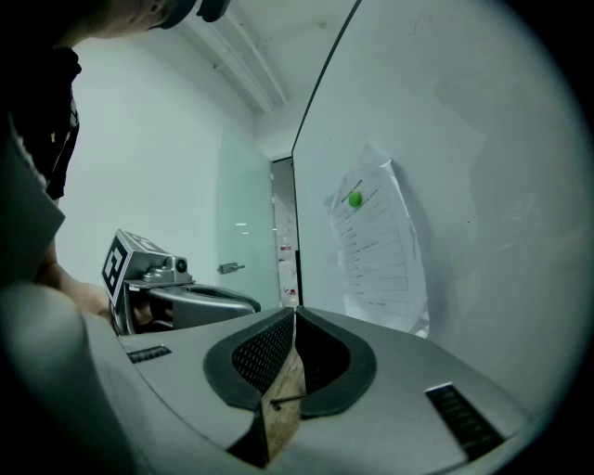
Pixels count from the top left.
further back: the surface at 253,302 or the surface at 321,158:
the surface at 321,158
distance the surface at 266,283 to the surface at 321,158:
1.419 m
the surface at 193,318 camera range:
0.086 m
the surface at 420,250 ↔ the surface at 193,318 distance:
0.237 m
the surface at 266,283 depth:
1.510 m
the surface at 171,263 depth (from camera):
0.134 m
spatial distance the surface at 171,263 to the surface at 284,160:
2.096 m
